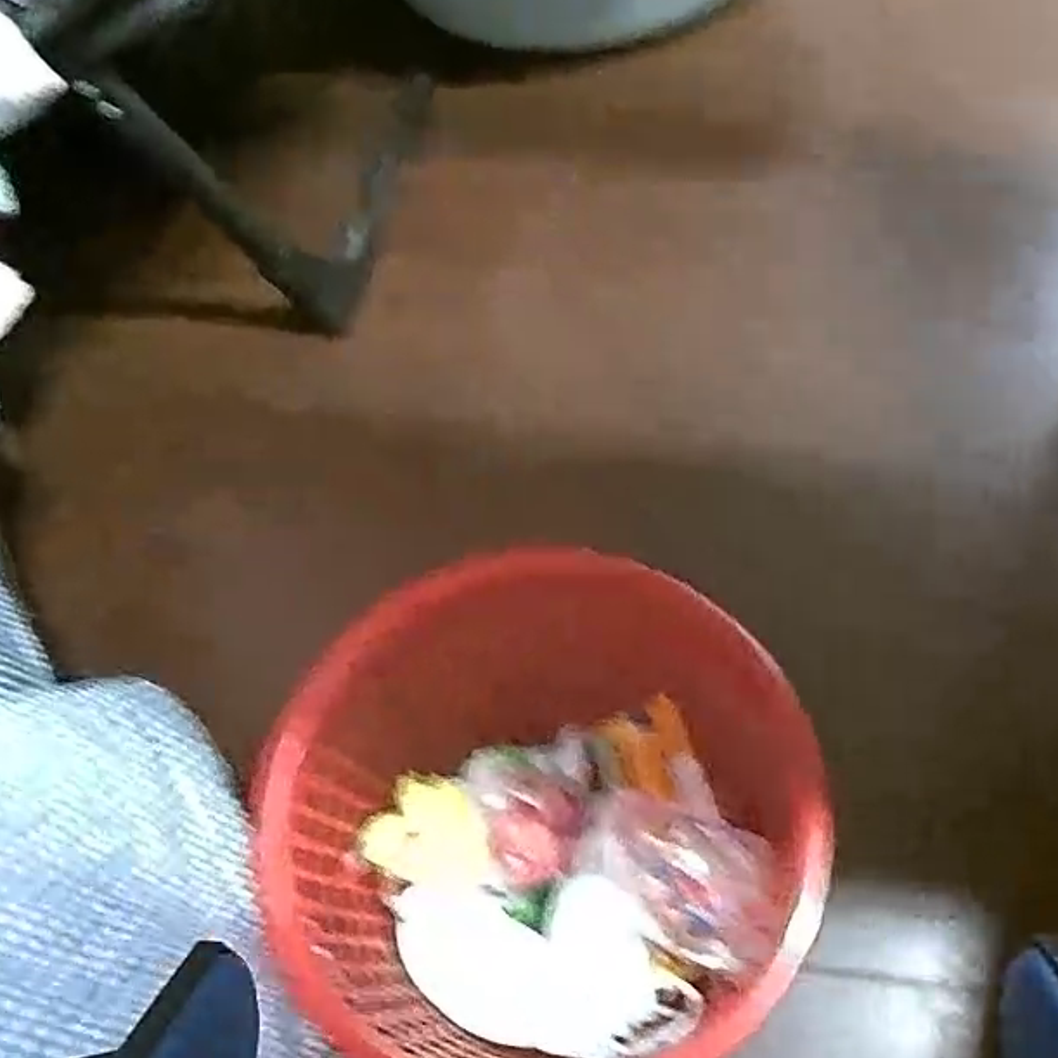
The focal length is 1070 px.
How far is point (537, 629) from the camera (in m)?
0.431
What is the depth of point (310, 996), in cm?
35.8
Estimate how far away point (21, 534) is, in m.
0.659
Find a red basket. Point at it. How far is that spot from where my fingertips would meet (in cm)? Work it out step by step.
Where the fingertips would meet: pixel (645, 965), depth ≈ 12.9 cm
Red basket: pixel (529, 641), depth ≈ 43.9 cm
Forward = object depth − fingertip depth = 43.9 − 12.9 = 31.0 cm
Right of the fingertips ≈ -4.5 cm
Down from the fingertips ≈ -4.9 cm
Total distance = √(forward² + right² + down²) = √(31.0² + (-4.5)² + (-4.9)²) = 31.7 cm
